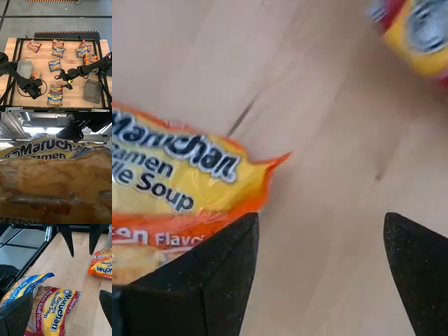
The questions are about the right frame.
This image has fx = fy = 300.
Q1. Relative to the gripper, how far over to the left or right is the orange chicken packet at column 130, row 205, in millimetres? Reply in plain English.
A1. Lining my fingers up with the orange chicken packet at column 130, row 205 takes a sideways move of 81 mm left.

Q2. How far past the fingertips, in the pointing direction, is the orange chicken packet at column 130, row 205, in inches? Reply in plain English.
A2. The along-axis distance from the fingertips to the orange chicken packet at column 130, row 205 works out to 0.9 in.

